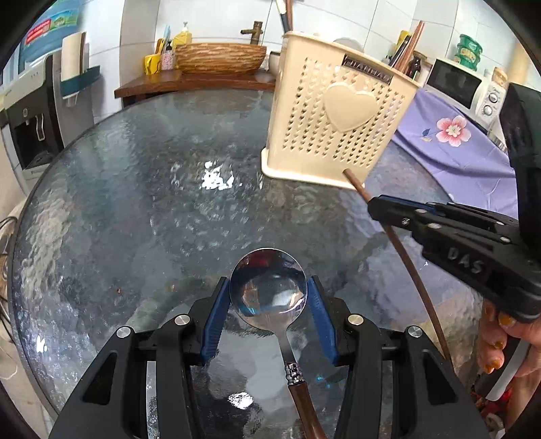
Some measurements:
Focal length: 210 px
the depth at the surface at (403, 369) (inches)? 2.0 in.
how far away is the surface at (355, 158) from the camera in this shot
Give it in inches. 8.3 in.
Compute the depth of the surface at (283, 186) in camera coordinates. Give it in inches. 8.8 in.
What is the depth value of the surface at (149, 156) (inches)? 8.8 in.
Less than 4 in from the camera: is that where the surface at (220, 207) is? No.
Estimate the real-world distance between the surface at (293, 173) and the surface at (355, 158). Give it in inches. 2.9 in.
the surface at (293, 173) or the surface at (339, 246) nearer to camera The surface at (339, 246).
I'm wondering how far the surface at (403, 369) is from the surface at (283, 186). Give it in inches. 7.9 in.
